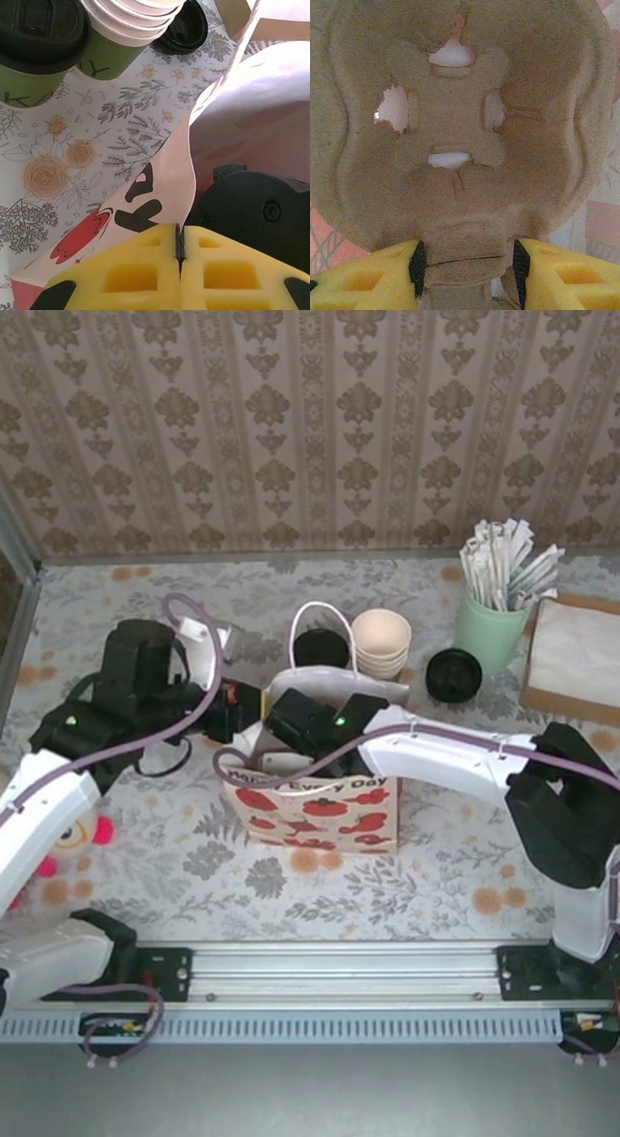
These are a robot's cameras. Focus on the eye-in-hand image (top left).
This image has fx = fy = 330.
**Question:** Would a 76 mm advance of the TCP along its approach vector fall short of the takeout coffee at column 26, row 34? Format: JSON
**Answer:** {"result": true}

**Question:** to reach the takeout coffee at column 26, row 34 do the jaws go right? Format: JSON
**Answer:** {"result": false}

